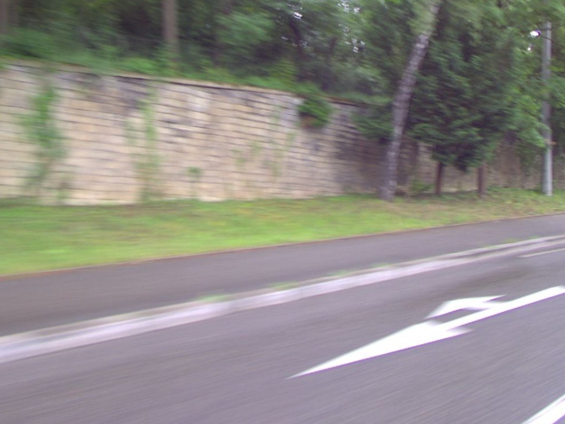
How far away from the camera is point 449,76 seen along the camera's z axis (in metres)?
16.7

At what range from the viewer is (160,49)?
681 inches

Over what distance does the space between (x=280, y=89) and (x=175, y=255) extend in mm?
9110

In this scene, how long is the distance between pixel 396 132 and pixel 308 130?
106 inches

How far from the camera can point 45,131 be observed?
39.0ft

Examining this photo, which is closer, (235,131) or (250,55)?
(235,131)

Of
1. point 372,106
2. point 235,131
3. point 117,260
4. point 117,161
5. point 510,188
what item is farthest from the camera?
point 510,188

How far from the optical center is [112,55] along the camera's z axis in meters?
14.7

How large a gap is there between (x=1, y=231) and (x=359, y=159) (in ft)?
41.5

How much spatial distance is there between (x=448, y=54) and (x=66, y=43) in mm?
10113

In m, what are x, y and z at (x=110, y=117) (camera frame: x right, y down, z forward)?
(-4.04, -2.13, 12.99)

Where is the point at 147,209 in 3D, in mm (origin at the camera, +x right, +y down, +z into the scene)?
(-3106, -64, 12865)

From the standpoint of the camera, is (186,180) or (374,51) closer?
(186,180)

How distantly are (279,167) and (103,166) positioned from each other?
219 inches

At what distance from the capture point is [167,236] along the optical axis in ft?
33.3

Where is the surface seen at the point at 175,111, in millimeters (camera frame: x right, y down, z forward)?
(-2749, -2458, 14142)

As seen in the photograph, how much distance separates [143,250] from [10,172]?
473 centimetres

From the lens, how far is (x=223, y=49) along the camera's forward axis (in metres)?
18.7

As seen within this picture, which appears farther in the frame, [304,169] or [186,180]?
[304,169]

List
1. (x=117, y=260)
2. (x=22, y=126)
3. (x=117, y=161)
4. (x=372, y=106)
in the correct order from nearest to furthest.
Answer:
(x=117, y=260) → (x=22, y=126) → (x=117, y=161) → (x=372, y=106)

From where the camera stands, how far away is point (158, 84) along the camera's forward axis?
1378cm

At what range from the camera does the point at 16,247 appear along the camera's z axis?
8.54 meters

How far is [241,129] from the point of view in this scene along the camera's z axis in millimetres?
15687
